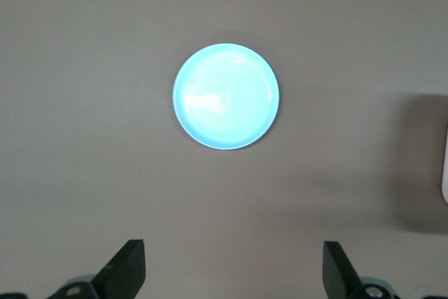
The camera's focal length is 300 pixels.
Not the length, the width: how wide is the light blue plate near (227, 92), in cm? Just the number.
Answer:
18.6
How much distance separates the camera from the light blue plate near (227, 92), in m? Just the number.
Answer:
0.542
